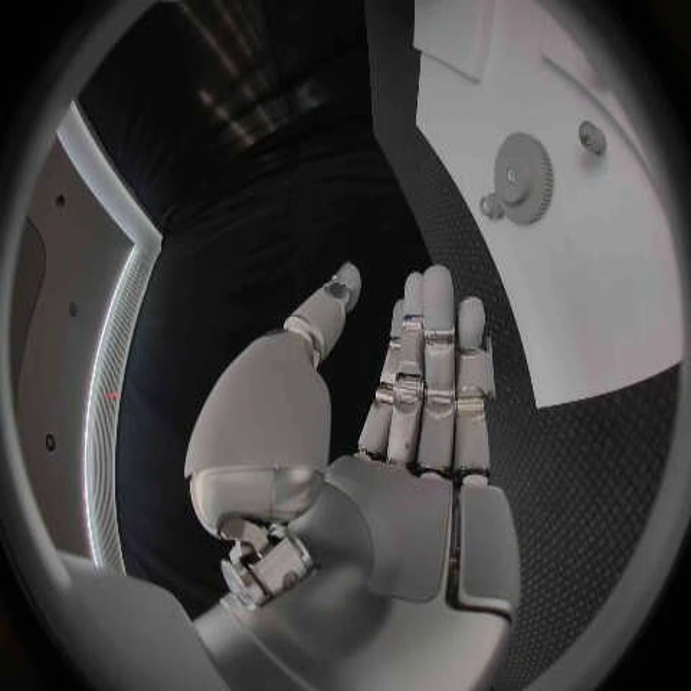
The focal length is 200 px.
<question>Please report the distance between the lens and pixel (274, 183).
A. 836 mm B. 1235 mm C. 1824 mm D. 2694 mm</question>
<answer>B</answer>
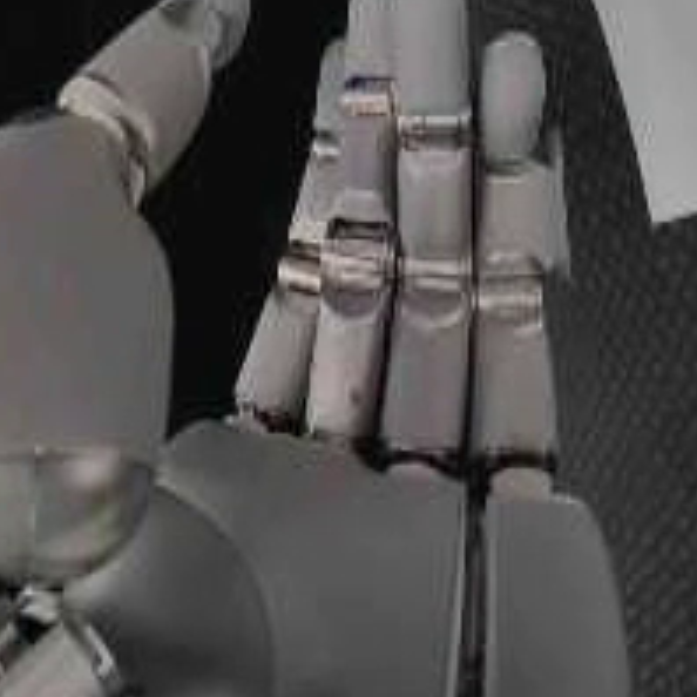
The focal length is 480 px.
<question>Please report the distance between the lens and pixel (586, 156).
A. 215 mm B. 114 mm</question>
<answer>A</answer>
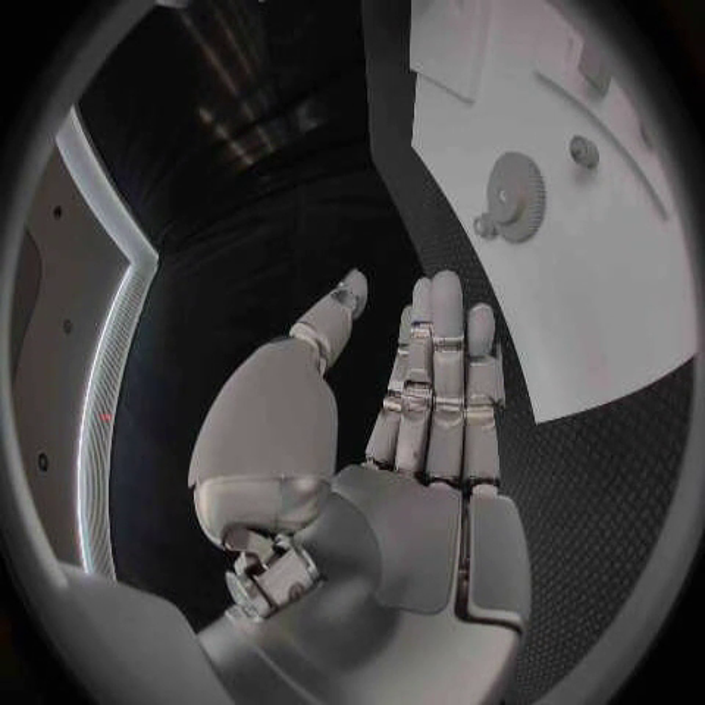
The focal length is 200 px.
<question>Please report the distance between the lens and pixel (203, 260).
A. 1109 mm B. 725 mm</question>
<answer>A</answer>
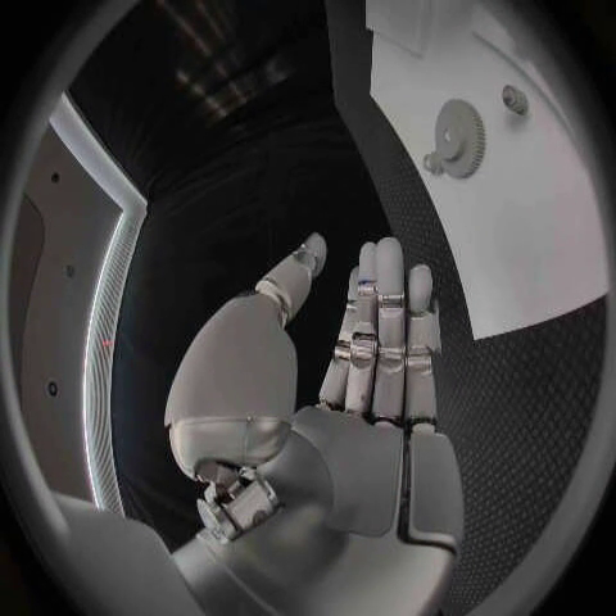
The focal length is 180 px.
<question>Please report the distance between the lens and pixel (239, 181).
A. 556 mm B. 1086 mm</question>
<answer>B</answer>
